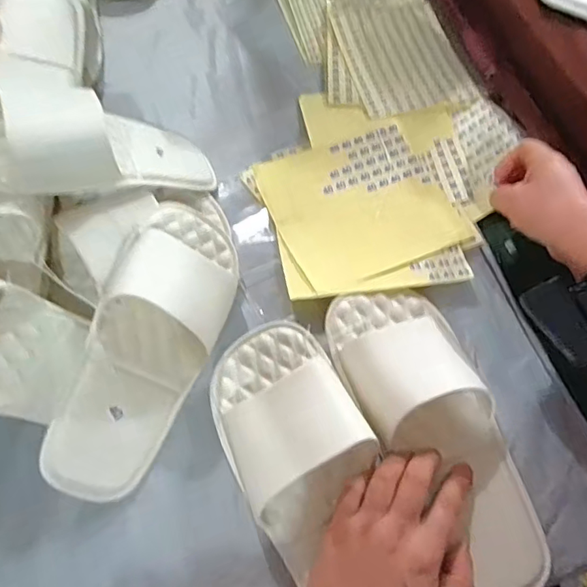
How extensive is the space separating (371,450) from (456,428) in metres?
0.07

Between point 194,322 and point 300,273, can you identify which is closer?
point 194,322

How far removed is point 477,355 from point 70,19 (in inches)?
20.64

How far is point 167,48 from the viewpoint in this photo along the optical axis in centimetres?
60.5

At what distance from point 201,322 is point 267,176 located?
0.606 feet

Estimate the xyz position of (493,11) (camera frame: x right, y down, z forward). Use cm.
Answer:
(21.5, -30.2, 53.9)

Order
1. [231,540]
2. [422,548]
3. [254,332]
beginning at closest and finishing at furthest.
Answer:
[422,548] → [231,540] → [254,332]

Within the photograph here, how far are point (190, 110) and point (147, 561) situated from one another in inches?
17.20

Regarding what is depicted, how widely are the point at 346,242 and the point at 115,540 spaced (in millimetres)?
308

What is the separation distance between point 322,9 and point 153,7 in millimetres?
204

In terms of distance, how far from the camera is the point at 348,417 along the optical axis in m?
0.37

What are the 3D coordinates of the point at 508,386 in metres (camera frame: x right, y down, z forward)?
(0.186, 0.080, 0.436)

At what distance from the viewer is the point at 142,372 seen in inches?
15.95

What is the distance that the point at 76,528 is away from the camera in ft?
1.28

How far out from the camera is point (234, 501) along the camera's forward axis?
39.2 centimetres

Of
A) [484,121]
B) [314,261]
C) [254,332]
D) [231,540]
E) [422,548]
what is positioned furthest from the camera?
[484,121]

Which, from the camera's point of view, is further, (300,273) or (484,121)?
(484,121)

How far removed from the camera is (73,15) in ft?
1.79

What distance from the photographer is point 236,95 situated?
22.80 inches

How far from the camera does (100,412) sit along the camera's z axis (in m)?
0.39

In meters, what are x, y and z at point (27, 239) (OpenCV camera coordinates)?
(-0.212, -0.043, 0.425)

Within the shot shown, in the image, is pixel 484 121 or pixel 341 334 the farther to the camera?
pixel 484 121

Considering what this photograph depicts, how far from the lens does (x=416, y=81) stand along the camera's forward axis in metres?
0.58
